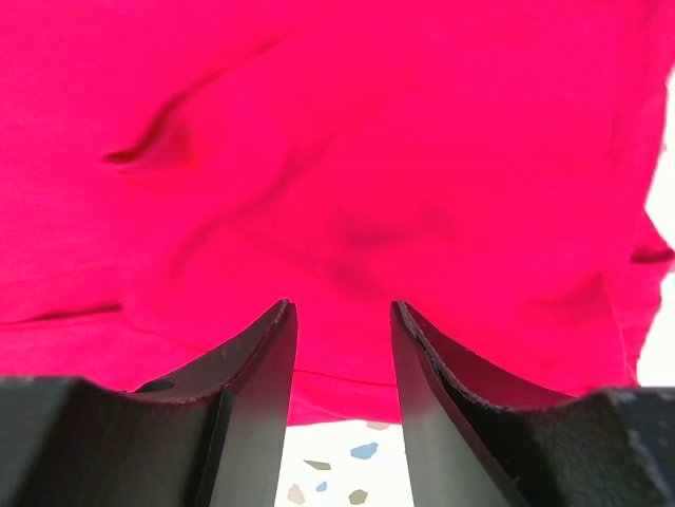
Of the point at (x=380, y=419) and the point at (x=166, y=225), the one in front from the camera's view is the point at (x=166, y=225).
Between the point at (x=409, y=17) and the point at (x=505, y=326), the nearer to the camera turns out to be the point at (x=409, y=17).
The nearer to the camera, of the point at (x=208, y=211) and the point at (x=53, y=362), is the point at (x=208, y=211).
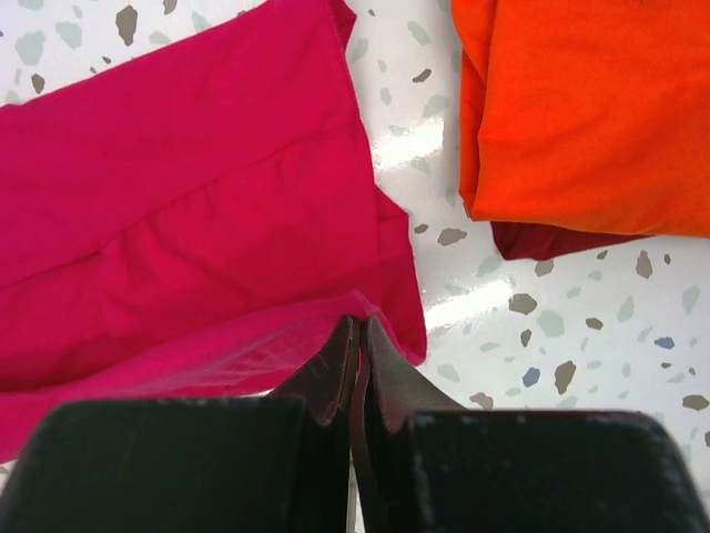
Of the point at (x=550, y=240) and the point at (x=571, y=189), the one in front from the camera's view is the point at (x=571, y=189).
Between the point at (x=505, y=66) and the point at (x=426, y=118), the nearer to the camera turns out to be the point at (x=505, y=66).
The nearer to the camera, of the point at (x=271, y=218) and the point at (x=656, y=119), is the point at (x=656, y=119).
